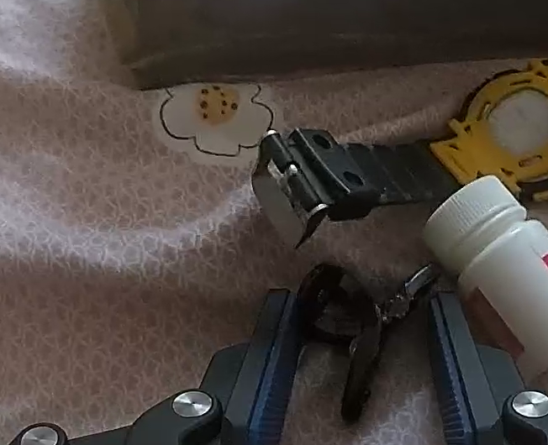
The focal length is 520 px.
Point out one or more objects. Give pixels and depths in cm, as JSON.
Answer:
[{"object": "flat grey box", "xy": [376, 24], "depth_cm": 14.3}, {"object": "white pill bottle", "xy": [510, 259], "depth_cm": 10.8}, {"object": "yellow-cased watch", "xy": [524, 133], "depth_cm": 14.2}, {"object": "small black clip", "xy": [355, 365], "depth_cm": 11.1}]

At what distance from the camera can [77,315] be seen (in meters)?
0.116

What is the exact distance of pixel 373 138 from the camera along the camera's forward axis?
0.455 ft

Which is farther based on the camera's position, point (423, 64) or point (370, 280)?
point (423, 64)

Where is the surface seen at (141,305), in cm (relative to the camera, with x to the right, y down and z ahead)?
(-3.1, 1.9, 11.8)

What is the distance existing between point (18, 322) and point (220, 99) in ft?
0.267

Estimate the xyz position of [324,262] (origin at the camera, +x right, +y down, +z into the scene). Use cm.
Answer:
(1.2, 1.0, 12.5)

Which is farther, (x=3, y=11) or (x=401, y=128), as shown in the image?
(x=3, y=11)

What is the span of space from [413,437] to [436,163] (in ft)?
0.235

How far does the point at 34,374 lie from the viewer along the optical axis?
4.42 inches

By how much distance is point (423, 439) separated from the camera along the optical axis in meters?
0.108

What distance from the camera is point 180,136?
140 mm

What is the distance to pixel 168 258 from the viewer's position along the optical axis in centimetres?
12.2

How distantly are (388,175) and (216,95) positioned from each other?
56mm

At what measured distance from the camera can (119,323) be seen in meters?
0.117

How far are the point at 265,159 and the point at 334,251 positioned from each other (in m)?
0.034

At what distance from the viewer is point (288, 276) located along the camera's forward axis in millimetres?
124

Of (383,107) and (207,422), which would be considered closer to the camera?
(207,422)
